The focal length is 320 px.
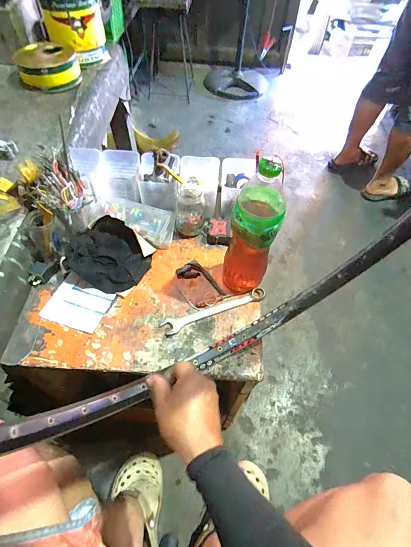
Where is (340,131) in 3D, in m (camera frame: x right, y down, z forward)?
(0.782, -0.821, 1.820)

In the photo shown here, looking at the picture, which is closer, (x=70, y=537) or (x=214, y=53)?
(x=70, y=537)

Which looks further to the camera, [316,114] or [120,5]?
[316,114]

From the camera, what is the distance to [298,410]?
0.950 meters

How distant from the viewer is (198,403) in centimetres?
40.6

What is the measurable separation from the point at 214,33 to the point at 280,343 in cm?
213.2

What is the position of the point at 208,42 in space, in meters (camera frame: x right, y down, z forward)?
(0.023, -1.571, 2.137)

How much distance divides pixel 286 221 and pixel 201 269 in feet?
2.928

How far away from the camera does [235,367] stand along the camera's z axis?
532 mm

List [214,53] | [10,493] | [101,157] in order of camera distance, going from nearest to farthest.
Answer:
[10,493] < [101,157] < [214,53]

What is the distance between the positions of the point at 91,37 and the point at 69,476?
1.107m

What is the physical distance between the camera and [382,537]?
43.2 cm

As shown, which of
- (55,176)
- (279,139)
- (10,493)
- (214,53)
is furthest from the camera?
(214,53)

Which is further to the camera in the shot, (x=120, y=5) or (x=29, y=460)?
(x=120, y=5)

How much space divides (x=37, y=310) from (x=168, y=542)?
630mm

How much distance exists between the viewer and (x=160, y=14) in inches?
71.60

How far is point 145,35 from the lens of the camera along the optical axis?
185.8 cm

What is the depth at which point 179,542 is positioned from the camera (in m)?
0.771

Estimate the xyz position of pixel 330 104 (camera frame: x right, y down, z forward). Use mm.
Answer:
(820, -1111, 2070)

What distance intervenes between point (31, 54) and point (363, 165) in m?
1.496

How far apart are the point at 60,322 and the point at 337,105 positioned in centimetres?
223.8

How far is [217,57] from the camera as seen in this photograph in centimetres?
221.3

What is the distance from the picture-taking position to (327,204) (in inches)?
57.03
